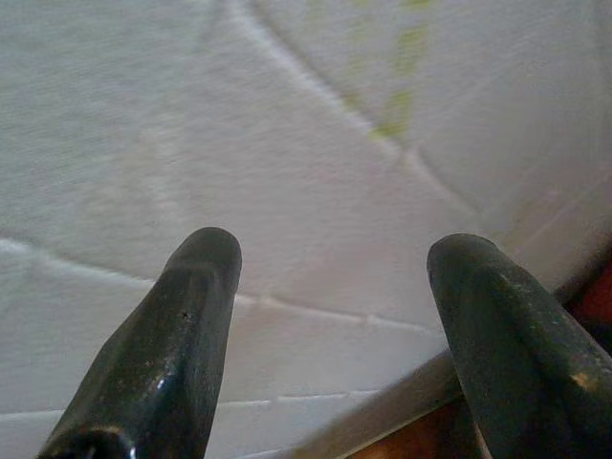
Input: camera to point (354,220) distance pls
Output: roughly 22.0 cm
Input: Depth estimate for point (460,177), please.
Output: roughly 23.9 cm
Input: Range to point (143,69)?
Output: roughly 11.9 cm
Input: How distant is point (354,220) from point (143,69)?
Output: roughly 13.4 cm
Input: How much is the distance from point (480,58) to point (460,177)?
Output: roughly 7.7 cm
Input: Does point (480,58) lie farther from the camera than point (264,66)?
Output: yep
